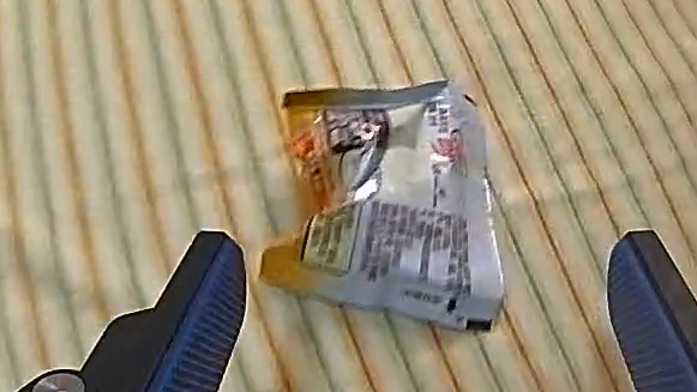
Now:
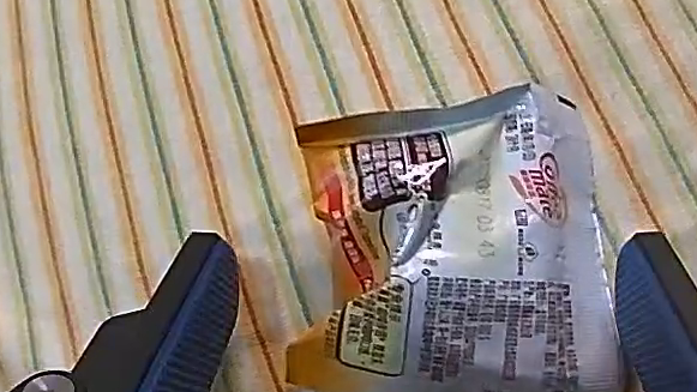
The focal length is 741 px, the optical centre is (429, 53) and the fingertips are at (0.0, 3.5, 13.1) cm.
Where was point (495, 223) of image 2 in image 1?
[419, 171]
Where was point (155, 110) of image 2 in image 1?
[164, 77]
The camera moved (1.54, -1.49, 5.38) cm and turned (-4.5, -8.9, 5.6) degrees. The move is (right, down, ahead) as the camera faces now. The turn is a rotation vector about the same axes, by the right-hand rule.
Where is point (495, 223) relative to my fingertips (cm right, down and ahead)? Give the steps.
Match in image 1: (419, 171)
Lens distortion: small
With the camera's turn undone = (419, 171) rotated by (4.5, 8.9, -5.6) degrees = (543, 108)
Shift in y = 108 - 223 = -115 px
Pixels from centre = 108 - 53 = 55 px
Depth = (focal length * move down - pixels from centre * move ahead) / shift = (741 * (-1.49) - 55 * 5.38) / (-115) = (-1104.09 - 295.9) / (-115) = -1399.99 / (-115) = 12.2 cm
Right of the camera = (x - centre x) * depth / focal length = (495 - 429) * 12.2 / 741 = 1.1 cm
Down from the camera = (y - centre y) * depth / focal length = (223 - 53) * 12.2 / 741 = 2.8 cm
From the fingertips = (right, down, depth) - fingertips = (1.1, 2.8, 12.2) - (0.0, 3.5, 13.1) = (1.1, -0.7, -0.9) cm
Between the fingers? yes
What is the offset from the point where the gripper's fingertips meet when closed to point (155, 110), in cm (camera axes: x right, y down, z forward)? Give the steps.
Match in image 1: (164, 77)
Lens distortion: noticeable, but triangulation still works here
With the camera's turn undone = (164, 77) rotated by (4.5, 8.9, -5.6) degrees = (289, 38)
Shift in x = 289 - 155 = 134 px
Pixels from centre = 289 - 429 = -140 px
Depth = (focal length * move right - pixels from centre * move ahead) / shift = (741 * 1.54 - (-140) * 5.38) / 134 = (1141.14 - (-753.2)) / 134 = 1894.34 / 134 = 14.1 cm
Right of the camera ≈ -5.5 cm
Down from the camera ≈ 1.1 cm
From the fingertips = (right, down, depth) - fingertips = (-5.5, 1.1, 14.1) - (0.0, 3.5, 13.1) = (-5.5, -2.4, 1.0) cm
Between the fingers? no
